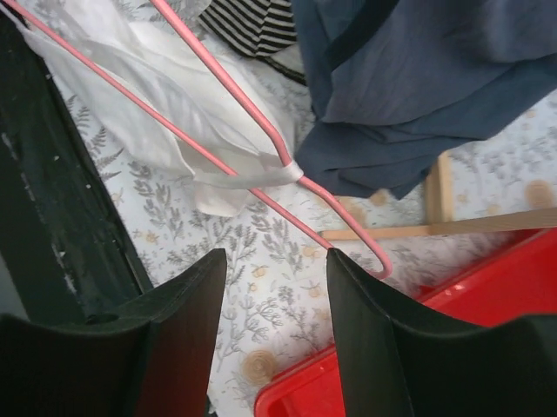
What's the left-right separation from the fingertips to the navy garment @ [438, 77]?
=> Best guess: 138mm right.
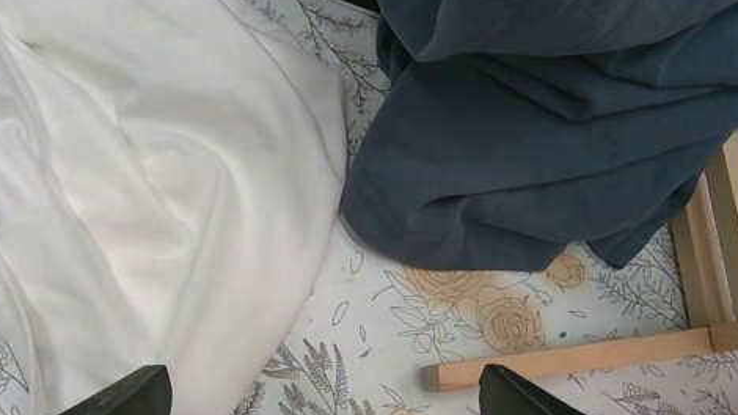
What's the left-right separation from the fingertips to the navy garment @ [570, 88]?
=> Best guess: 98mm right.
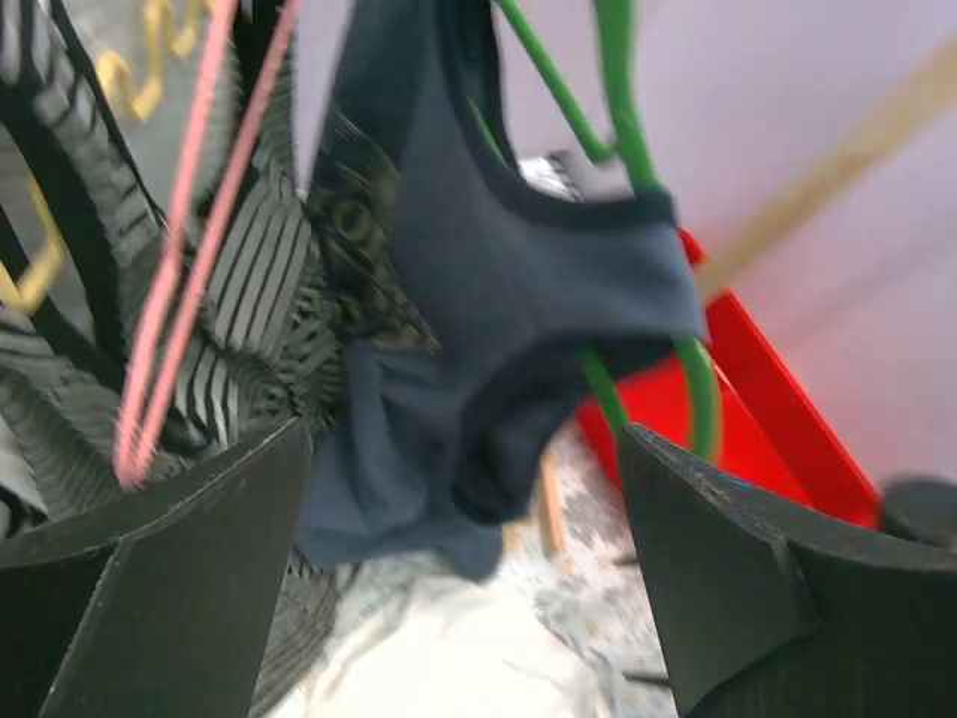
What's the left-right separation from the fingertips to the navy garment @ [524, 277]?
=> Best guess: 27mm right.
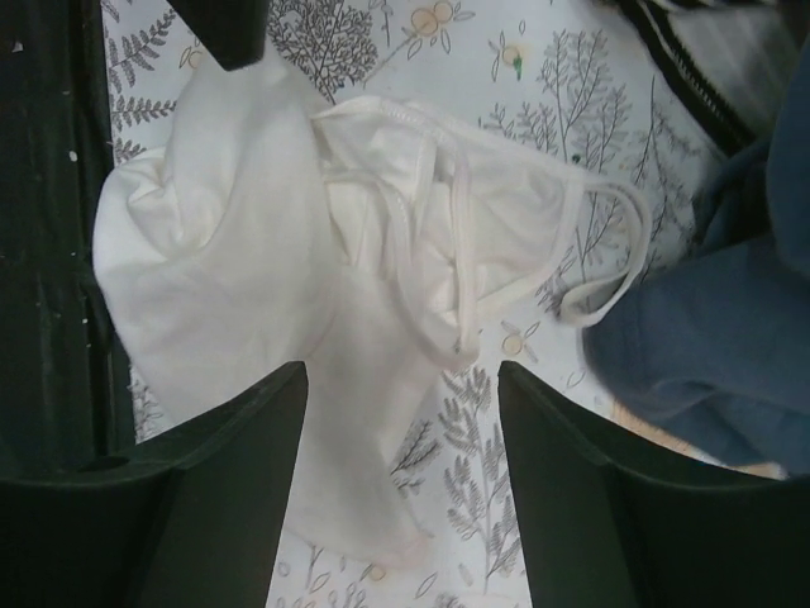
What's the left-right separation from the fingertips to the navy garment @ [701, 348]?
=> Best guess: 118mm right.
